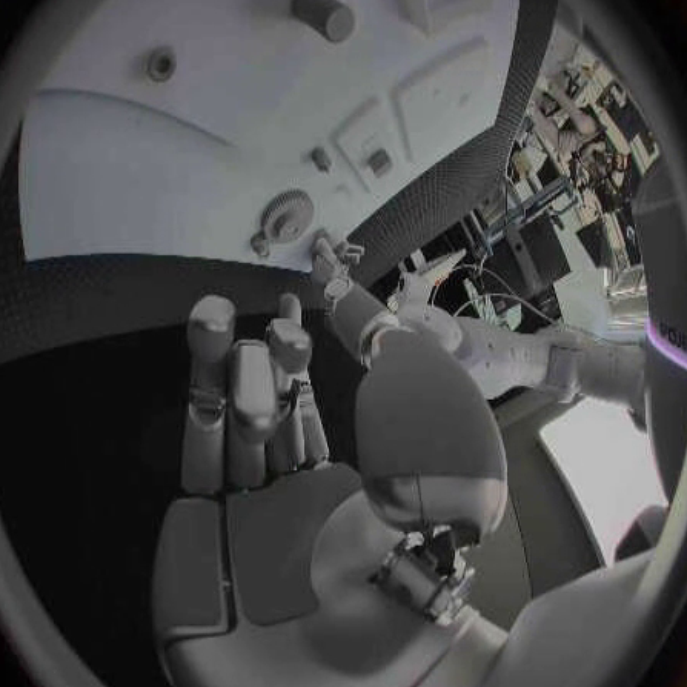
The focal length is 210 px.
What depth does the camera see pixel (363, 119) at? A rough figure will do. roughly 14 cm
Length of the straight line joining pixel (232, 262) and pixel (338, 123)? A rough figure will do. roughly 17 cm
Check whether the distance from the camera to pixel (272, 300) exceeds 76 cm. no
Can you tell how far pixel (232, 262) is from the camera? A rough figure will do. roughly 22 cm
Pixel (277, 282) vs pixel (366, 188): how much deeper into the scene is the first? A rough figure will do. roughly 10 cm
